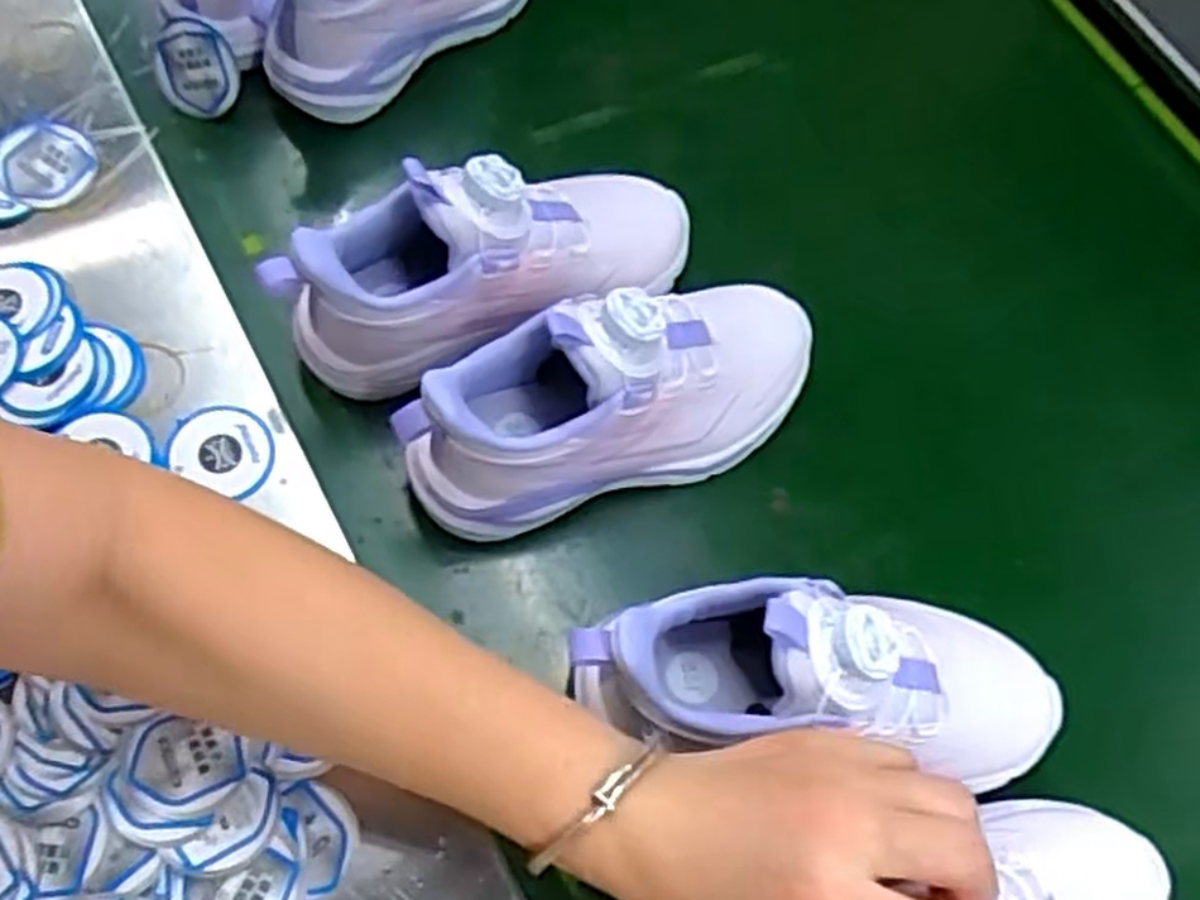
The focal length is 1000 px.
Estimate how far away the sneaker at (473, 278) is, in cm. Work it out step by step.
Edge pixels: (297, 353), (684, 201)
Physical size parallel to the image plane ≈ 20.1 cm
Apparent size = √((684 − 297)² + (353 − 201)²) = 416 px
Depth = focal length × physical size ÷ apparent size = 1000 × 20.1 ÷ 416 = 48.3 cm
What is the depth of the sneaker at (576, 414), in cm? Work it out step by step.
Edge pixels: (405, 459), (814, 336)
Physical size parallel to the image plane ≈ 19.7 cm
Apparent size = √((814 − 405)² + (459 − 336)²) = 427 px
Depth = focal length × physical size ÷ apparent size = 1000 × 19.7 ÷ 427 = 46.1 cm
